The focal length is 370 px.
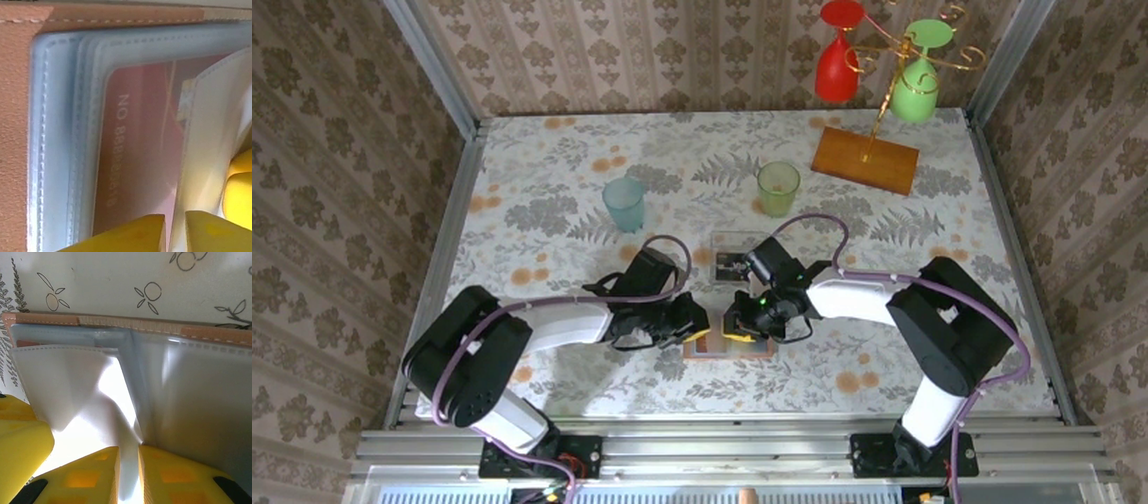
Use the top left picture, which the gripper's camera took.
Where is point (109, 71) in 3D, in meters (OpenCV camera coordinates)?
(-0.003, -0.011, 0.072)

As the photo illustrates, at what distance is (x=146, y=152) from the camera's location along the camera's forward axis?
9.0 centimetres

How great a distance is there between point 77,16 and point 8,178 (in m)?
0.035

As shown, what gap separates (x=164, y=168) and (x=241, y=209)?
35mm

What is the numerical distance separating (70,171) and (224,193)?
0.062 m

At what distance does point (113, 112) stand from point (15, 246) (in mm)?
38

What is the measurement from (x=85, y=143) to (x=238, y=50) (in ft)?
0.168

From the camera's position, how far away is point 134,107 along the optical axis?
8.1cm

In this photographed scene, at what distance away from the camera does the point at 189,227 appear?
0.266 feet

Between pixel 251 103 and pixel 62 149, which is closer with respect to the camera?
pixel 62 149

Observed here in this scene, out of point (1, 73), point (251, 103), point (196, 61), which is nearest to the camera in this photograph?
point (1, 73)

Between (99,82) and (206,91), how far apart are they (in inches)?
1.26

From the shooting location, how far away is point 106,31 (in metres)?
0.073

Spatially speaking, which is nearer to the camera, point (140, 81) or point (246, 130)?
point (140, 81)

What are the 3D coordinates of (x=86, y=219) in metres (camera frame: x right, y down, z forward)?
(-0.009, 0.021, 0.087)

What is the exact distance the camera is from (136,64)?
7.6cm

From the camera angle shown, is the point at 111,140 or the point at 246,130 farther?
the point at 246,130

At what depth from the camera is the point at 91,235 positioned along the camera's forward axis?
3.54 inches

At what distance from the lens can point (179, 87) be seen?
0.288 ft

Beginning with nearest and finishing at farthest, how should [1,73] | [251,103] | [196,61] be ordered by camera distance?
[1,73] → [196,61] → [251,103]

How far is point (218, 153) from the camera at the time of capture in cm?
10.9

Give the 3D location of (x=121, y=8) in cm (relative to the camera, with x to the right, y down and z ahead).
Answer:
(-0.1, -2.5, 7.6)

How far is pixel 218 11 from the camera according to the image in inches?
3.83
